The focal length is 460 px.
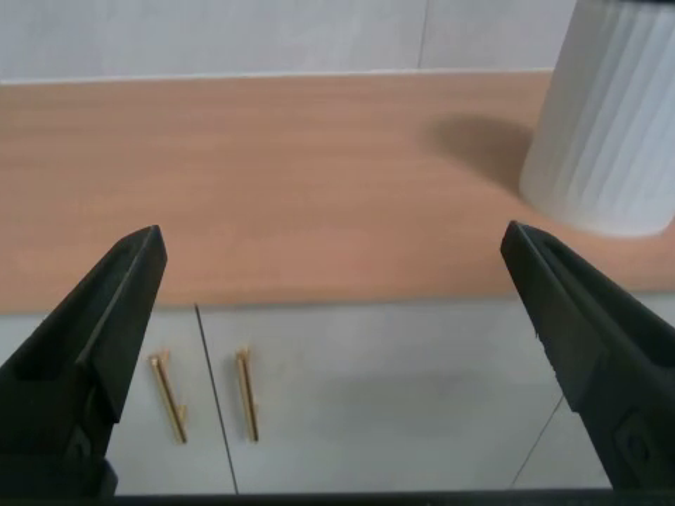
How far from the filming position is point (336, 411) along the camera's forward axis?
1.711 feet

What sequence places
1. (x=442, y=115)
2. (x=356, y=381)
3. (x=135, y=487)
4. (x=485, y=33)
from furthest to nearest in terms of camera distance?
(x=485, y=33) → (x=442, y=115) → (x=135, y=487) → (x=356, y=381)

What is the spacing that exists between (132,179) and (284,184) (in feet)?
0.582

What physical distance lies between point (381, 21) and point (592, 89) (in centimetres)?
51.4

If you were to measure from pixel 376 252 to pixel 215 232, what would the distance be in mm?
153

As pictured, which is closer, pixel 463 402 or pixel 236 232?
pixel 236 232

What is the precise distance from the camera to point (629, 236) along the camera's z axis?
17.93 inches

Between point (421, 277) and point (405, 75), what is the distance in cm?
61.3

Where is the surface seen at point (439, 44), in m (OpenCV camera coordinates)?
(0.184, -0.381, 0.859)

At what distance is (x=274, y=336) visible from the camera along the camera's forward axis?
42.8 cm

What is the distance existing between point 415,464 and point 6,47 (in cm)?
95.1

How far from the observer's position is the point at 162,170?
0.535 meters

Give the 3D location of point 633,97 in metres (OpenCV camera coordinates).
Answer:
(0.239, -0.126, 0.390)

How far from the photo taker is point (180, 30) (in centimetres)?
78.5

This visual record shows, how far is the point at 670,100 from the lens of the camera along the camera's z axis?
1.250ft

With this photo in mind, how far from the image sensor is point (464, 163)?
57.4cm

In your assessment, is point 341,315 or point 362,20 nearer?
point 341,315

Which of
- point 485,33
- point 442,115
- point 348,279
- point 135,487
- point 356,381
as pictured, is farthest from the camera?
point 485,33

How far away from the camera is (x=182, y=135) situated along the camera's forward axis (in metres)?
0.620

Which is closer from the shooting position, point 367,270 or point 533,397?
point 367,270

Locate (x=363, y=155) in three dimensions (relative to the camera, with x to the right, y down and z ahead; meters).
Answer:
(0.031, -0.122, 0.584)

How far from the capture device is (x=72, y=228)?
43.0 cm

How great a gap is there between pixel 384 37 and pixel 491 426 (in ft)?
2.183
